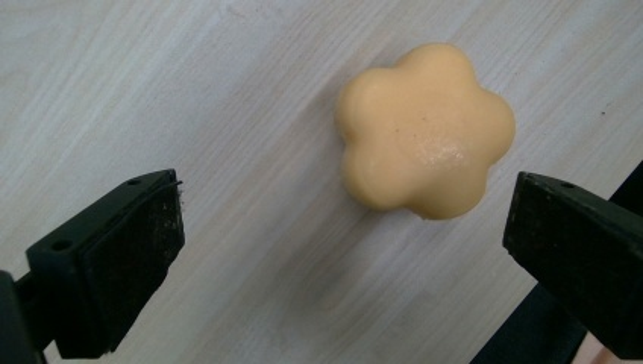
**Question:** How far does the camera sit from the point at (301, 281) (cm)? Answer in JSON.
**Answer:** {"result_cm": 14.6}

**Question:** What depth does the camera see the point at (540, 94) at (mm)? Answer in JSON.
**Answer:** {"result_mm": 149}

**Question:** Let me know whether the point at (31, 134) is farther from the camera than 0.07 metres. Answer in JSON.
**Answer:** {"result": true}

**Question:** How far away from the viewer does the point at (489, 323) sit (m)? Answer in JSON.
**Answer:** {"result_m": 0.152}

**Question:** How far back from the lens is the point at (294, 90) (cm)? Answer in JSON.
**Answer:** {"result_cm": 14.2}

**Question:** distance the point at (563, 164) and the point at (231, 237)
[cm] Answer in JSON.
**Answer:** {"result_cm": 15.5}

